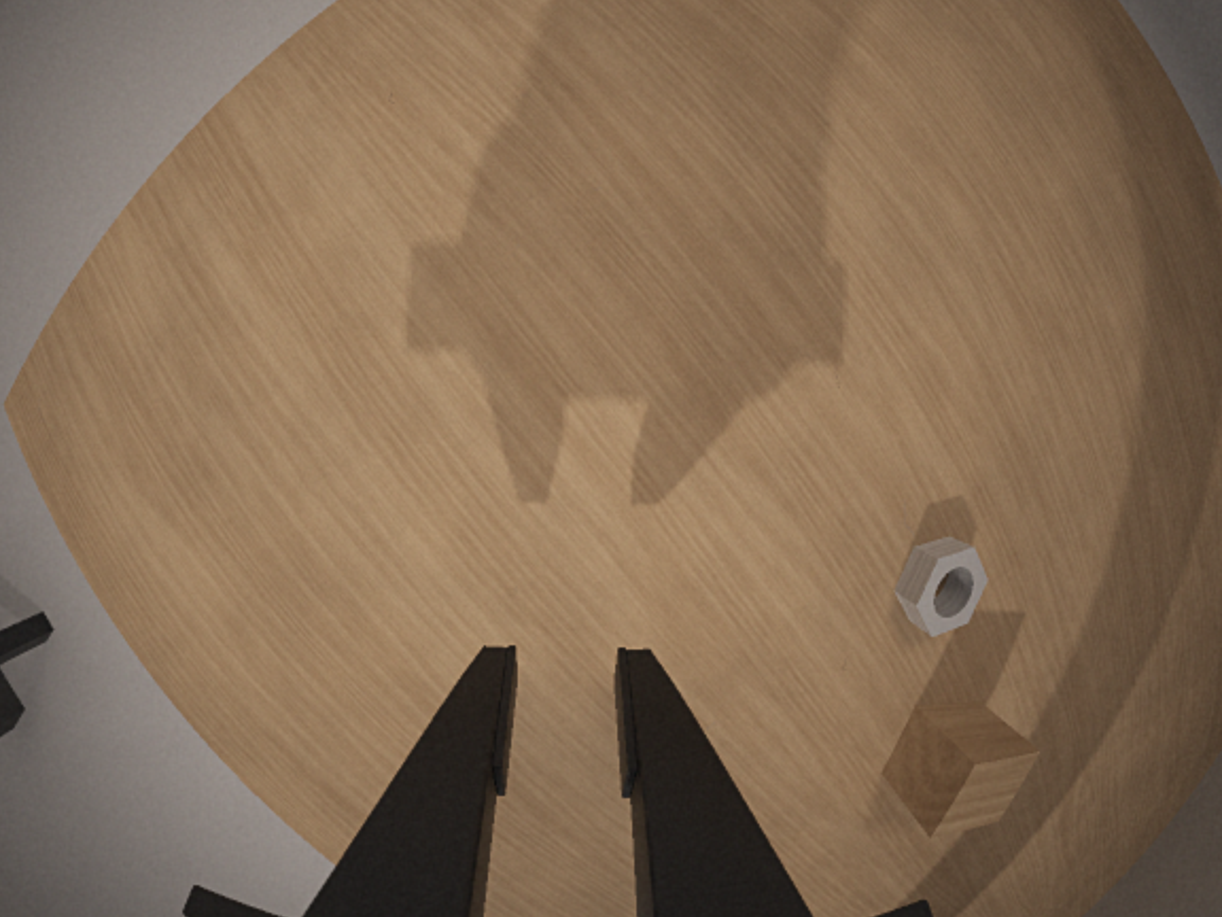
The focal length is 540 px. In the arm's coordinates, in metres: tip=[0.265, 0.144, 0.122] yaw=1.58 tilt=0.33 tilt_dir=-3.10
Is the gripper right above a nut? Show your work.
Nut: at (951, 595)
Spot straight below the gripper: (568, 601)
Gap right in the picture ≈ 0.122 m
Gap up in the picture ≈ -0.004 m
Picture right, in the arm's axes = (cos(yaw), sin(yaw)) = (cos(1.58), sin(1.58)) = (-0.009, 1.000)
Picture up, in the arm's axes = (-sin(yaw), cos(yaw)) = (-1.000, -0.009)
Move = gap right * picture right + gap up * picture up = 0.122 * (-0.009, 1.000) + (-0.004) * (-1.000, -0.009) = (0.003, 0.122) m
New position = tip + move = (0.265, 0.144) + (0.003, 0.122) = (0.268, 0.266) m
Length of the move = sqrt(0.003^2 + 0.122^2) = 0.122 m
Lined up (within 0.02 m)? 0.122 >= 0.02, so no
